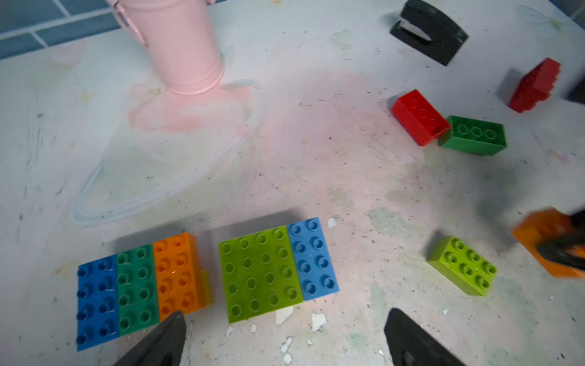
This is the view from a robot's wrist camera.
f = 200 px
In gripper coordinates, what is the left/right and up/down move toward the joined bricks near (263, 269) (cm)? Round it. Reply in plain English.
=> The sideways and vertical offset from the gripper's axis to the joined bricks near (263, 269) is 2 centimeters left and 5 centimeters down.
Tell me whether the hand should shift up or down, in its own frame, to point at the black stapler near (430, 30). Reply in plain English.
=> To aim directly at the black stapler near (430, 30), the end effector must shift, in its own frame, up.
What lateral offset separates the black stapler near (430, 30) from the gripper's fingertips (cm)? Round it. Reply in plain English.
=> Compared with the fingertips, the black stapler near (430, 30) sits off to the side by 20 centimeters right.
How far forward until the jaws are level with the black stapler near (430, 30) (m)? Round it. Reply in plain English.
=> The forward offset of the black stapler near (430, 30) from the gripper's fingertips along the approach axis is 0.29 meters.
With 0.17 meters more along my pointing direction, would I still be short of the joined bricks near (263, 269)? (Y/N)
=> N
